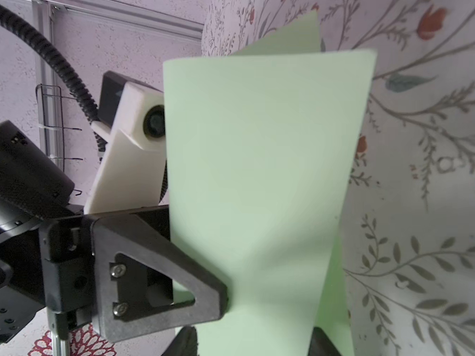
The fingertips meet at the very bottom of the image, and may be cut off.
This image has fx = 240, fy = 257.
The gripper's remaining advance to be level with the green paper sheet near (264, 117) is three centimetres.
To point straight at the green paper sheet near (264, 117), the robot's hand shifts in its camera picture up.
